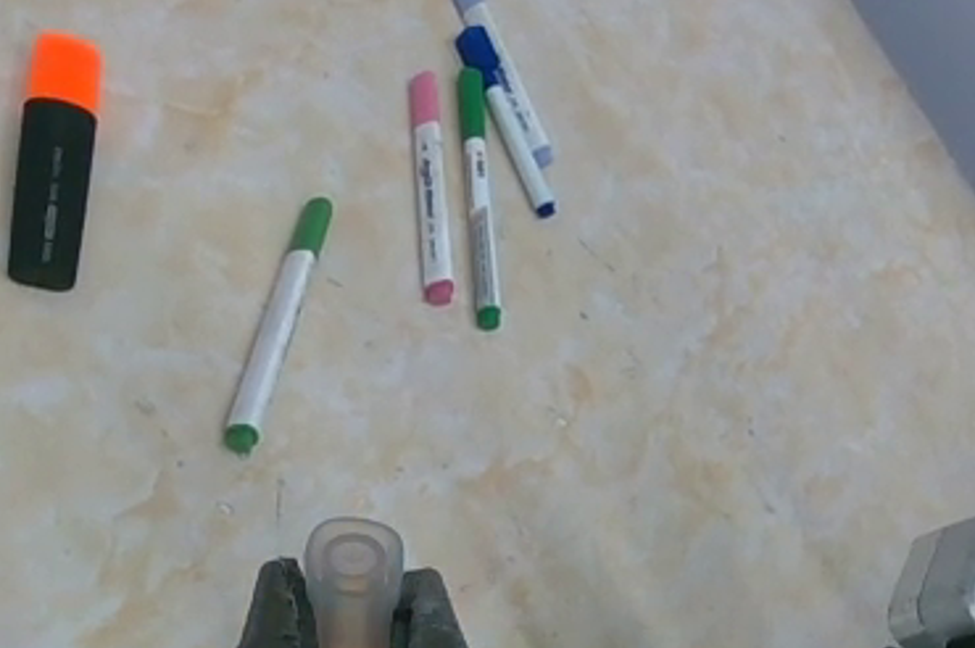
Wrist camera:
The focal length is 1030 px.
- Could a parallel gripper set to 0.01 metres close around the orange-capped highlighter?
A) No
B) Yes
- A)
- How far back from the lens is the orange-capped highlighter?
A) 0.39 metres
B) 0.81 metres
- A)
